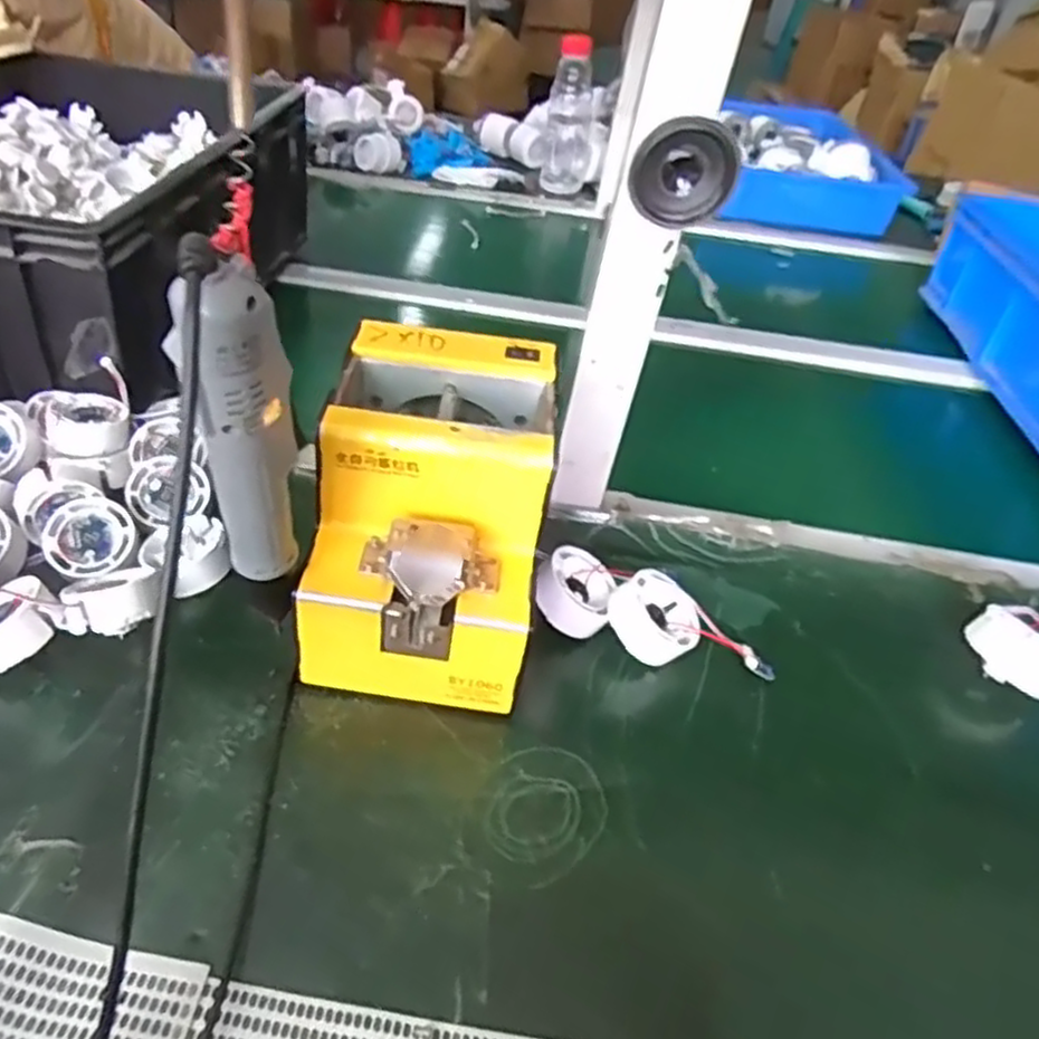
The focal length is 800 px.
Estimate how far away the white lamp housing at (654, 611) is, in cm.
50.4
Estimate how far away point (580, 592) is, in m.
0.502
